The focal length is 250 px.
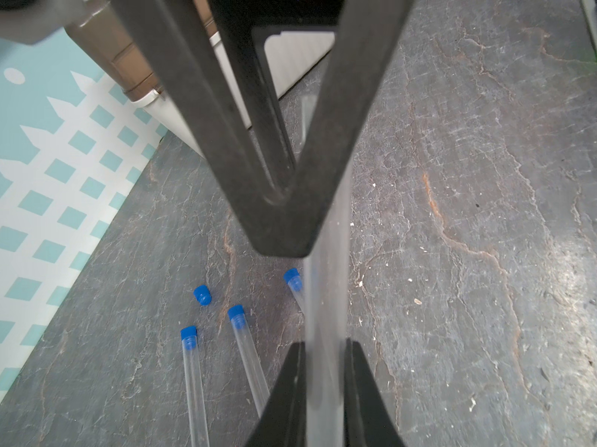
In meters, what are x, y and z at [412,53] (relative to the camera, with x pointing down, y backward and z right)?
(-0.243, -0.358, 0.175)

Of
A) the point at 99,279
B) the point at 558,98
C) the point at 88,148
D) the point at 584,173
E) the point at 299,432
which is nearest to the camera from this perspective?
the point at 299,432

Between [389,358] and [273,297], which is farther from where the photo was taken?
[273,297]

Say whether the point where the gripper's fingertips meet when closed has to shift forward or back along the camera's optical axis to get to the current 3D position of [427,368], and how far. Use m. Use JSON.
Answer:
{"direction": "forward", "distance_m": 0.097}

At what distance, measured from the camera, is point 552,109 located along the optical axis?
232mm

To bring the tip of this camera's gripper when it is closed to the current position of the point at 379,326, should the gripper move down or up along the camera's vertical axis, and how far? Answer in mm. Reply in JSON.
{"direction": "down", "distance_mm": 40}

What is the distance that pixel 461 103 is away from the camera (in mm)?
283

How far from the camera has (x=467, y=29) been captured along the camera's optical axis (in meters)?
0.33

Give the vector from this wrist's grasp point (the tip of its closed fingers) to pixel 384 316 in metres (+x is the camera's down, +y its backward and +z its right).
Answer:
(0.031, -0.128, 0.069)

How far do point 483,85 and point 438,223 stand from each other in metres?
0.19

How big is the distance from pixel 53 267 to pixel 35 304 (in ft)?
0.19

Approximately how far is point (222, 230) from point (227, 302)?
101 millimetres

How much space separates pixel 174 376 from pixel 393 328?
0.25 meters

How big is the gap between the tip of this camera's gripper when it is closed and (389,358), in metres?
0.14

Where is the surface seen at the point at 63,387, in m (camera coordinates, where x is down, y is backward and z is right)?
(0.200, -0.368, -0.303)

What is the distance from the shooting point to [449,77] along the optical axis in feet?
1.01

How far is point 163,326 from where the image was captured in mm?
339

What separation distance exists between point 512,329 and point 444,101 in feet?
0.83

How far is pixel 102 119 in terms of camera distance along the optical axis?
0.53 meters

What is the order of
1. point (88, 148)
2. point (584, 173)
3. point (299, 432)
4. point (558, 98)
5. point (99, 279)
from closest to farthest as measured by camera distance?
point (299, 432)
point (584, 173)
point (558, 98)
point (99, 279)
point (88, 148)

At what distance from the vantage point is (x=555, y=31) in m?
0.27

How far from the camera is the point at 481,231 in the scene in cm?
21.5

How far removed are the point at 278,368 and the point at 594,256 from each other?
281 mm

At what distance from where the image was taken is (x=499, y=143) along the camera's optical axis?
241 mm

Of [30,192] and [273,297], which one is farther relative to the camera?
[30,192]

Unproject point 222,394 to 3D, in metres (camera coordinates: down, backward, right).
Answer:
(0.160, -0.263, -0.074)

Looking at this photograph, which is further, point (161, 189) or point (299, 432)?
point (161, 189)
